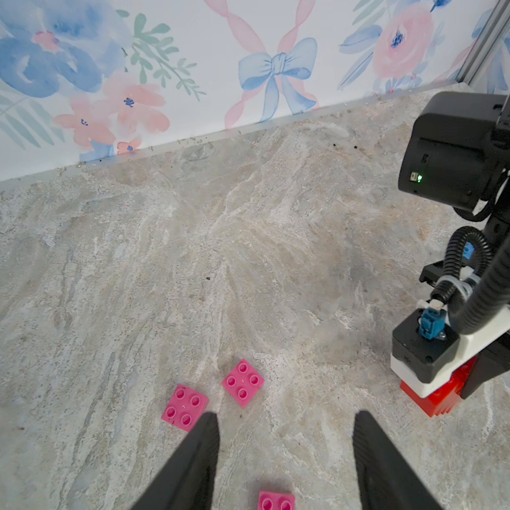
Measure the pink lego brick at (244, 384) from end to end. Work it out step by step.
True size: about 3.1 cm
Endpoints: (230, 372), (255, 393)
Apparent size = sqrt((255 - 230)^2 + (393 - 372)^2) = 33 px
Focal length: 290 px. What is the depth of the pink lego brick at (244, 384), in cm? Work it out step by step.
Distance = focal length * true size / apparent size = 290 * 3.1 / 33 = 27.2 cm
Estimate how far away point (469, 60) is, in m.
0.669
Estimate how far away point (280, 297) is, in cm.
35.5
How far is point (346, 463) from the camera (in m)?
0.279
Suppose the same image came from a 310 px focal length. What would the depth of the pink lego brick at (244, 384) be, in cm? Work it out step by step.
Distance = focal length * true size / apparent size = 310 * 3.1 / 33 = 29.1 cm
